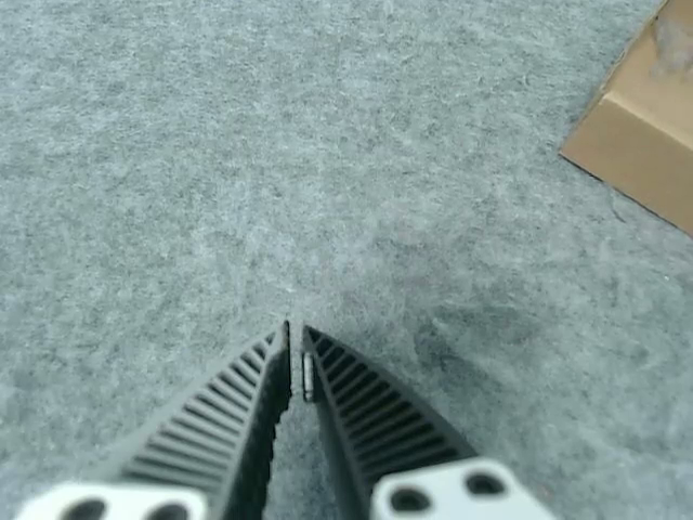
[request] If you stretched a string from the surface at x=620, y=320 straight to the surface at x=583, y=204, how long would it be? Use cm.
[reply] About 5.2cm.
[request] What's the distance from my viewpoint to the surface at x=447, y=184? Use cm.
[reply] 21.0cm.
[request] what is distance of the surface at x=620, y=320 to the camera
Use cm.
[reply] Looks like 19.8cm.
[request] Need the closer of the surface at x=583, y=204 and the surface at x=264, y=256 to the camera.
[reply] The nearer one is the surface at x=264, y=256.
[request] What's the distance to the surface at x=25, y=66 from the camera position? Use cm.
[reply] That's 20.7cm.
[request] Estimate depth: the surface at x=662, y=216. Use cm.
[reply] Looks like 21.7cm.
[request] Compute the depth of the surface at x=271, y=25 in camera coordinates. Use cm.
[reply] Roughly 22.7cm from the viewpoint.
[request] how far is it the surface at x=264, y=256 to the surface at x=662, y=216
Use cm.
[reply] I get 17.5cm.
